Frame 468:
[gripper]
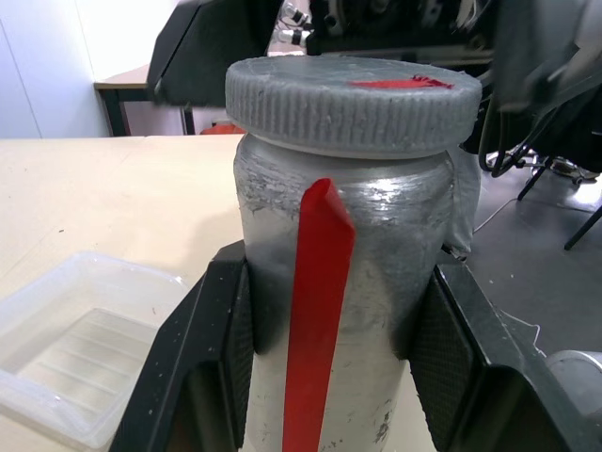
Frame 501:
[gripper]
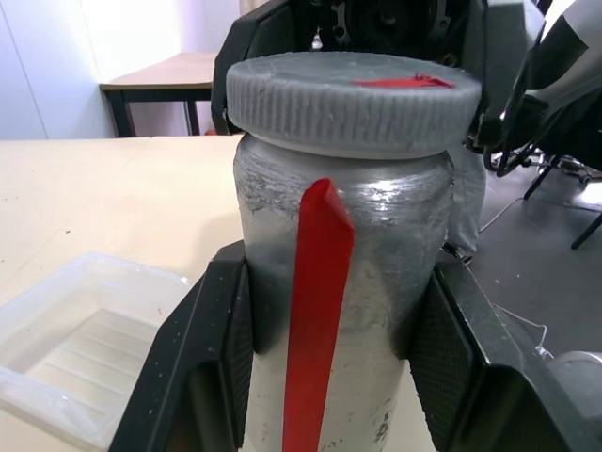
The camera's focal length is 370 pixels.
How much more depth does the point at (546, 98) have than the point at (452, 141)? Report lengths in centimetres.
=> 24.4 cm.
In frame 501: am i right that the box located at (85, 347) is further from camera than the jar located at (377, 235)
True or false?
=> True.
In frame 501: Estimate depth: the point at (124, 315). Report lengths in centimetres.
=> 26.7 cm.
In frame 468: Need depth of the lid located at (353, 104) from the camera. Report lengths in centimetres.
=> 5.5 cm.
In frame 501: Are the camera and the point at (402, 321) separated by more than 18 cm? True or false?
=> False.
